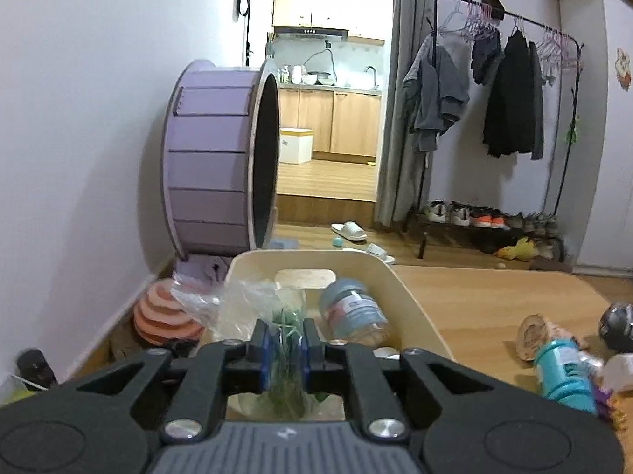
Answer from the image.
How wide is the blue label @ x=351, y=311 where the fingers would close on it?
Just about 44 mm.
What is the Euclidean distance between the blue label @ x=351, y=311 and the cream bin @ x=411, y=301?
Around 53 mm, point to point.
Can you tell how far the cream bin @ x=411, y=301 is from the camera?
Depth: 244 mm.
